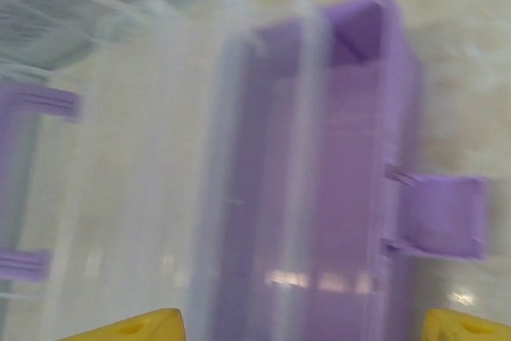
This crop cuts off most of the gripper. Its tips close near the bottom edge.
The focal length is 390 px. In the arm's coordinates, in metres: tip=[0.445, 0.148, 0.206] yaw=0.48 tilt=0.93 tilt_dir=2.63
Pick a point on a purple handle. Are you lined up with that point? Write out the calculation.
Purple handle: pixel (10, 99)
Where the gripper would land if lowered straight down: (476, 306)
Error right in the picture ≈ -0.220 m
Error up in the picture ≈ 0.128 m
Picture right, in the arm's axes = (cos(yaw), sin(yaw)) = (cos(0.48), sin(0.48)) = (0.887, 0.462)
Picture up, in the arm's axes = (-sin(yaw), cos(yaw)) = (-0.462, 0.887)
Move = error right · picture right + error up · picture up = -0.220 · (0.887, 0.462) + 0.128 · (-0.462, 0.887) = (-0.254, 0.012) m
Target = tip + move = (0.445, 0.148) + (-0.254, 0.012) = (0.191, 0.160) m
Length of the move = √((-0.254)² + 0.012²) = 0.254 m
Lined up (within 0.02 m)? 0.254 ≥ 0.02, so no
